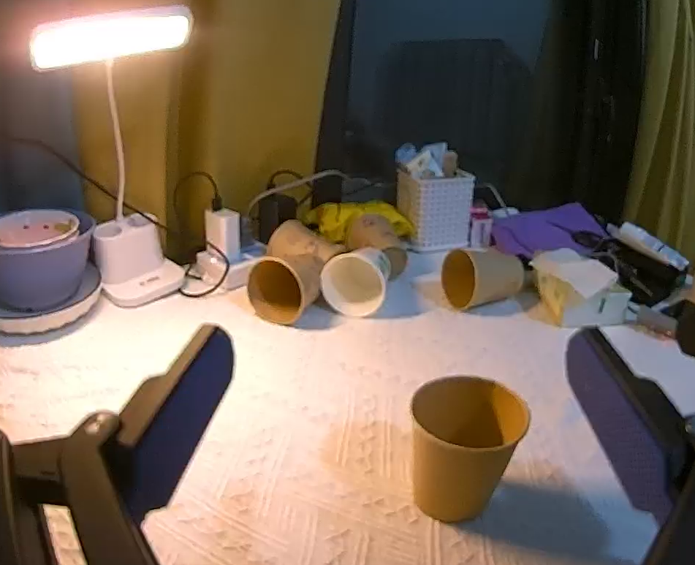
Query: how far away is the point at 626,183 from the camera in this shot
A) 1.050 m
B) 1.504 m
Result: A) 1.050 m
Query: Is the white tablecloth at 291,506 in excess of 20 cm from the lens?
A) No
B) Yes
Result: B) Yes
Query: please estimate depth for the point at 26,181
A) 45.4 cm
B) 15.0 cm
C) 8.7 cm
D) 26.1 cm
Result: A) 45.4 cm
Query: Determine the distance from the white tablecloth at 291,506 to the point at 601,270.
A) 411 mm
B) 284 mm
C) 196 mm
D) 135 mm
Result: A) 411 mm
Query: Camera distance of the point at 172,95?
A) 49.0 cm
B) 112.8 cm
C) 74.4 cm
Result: A) 49.0 cm
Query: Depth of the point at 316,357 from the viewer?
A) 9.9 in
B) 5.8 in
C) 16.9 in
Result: C) 16.9 in
